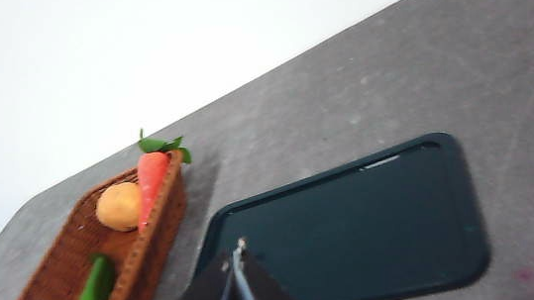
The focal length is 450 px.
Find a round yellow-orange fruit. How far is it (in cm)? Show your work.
Pixel: (119, 203)
Edges: (118, 184), (118, 230)
Apparent size = 230 - 184 = 46 px
Physical size ≈ 5.9 cm
Distance = focal length · physical size / apparent size = 450 · 5.9 / 46 = 57.7 cm
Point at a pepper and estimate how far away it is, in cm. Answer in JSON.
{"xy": [101, 279], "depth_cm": 50.2}
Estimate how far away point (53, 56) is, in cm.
80.2
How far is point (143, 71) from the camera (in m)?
0.795
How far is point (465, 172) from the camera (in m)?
0.350
